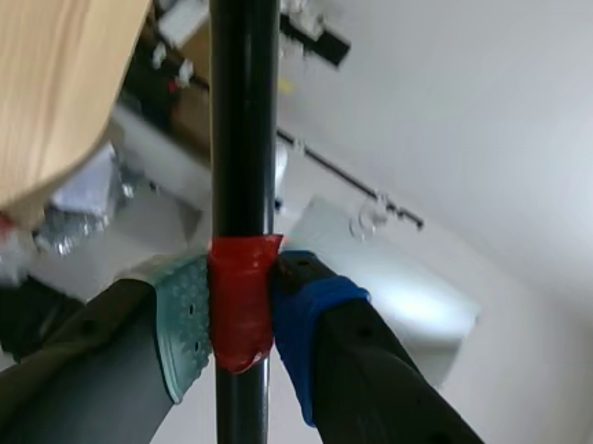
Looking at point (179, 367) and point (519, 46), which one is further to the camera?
point (519, 46)

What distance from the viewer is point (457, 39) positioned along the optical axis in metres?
1.613

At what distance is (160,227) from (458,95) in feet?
4.312

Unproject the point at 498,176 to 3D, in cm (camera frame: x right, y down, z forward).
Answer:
(75.9, -17.0, 203.3)

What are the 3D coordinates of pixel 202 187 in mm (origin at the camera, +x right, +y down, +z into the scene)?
(-372, -135, 2152)

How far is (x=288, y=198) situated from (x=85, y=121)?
213.4 cm

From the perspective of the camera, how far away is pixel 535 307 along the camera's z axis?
102.09 inches

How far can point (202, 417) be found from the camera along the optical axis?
7.443 feet

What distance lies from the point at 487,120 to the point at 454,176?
1.309 feet

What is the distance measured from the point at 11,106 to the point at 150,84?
1968 mm

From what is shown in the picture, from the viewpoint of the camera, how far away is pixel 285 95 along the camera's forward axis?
2.374 m

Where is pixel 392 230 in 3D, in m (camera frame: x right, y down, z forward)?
(0.459, 0.041, 2.581)

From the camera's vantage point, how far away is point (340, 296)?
9.9cm

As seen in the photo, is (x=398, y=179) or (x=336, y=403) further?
(x=398, y=179)

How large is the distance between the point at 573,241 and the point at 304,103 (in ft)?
4.017

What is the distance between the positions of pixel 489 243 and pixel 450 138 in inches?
27.69

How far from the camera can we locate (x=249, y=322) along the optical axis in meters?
0.116

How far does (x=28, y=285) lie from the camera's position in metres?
1.995

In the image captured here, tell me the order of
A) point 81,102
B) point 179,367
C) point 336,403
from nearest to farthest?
point 336,403 → point 179,367 → point 81,102

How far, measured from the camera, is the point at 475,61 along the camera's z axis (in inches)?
64.79

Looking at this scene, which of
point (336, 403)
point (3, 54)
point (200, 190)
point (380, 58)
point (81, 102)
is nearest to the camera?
point (336, 403)

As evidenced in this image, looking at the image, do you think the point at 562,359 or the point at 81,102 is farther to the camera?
the point at 562,359

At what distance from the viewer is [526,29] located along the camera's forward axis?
4.806 ft
